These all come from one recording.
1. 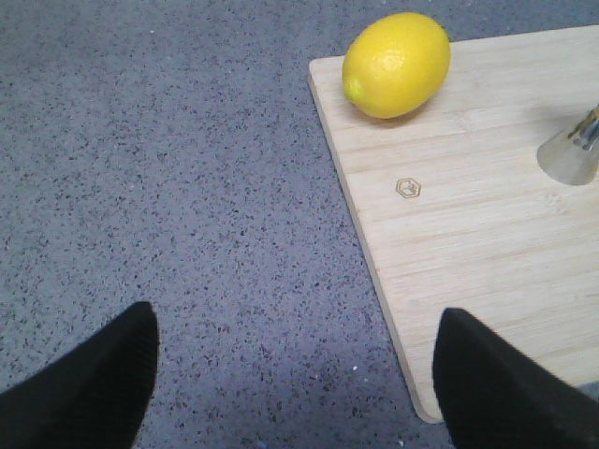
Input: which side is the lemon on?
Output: right
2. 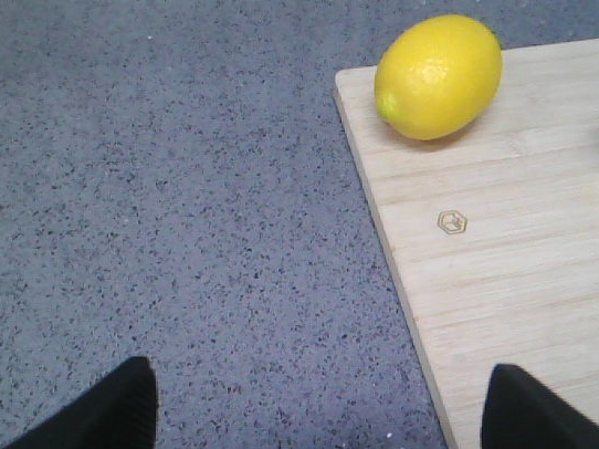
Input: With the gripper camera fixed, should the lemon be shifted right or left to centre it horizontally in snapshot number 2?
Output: left
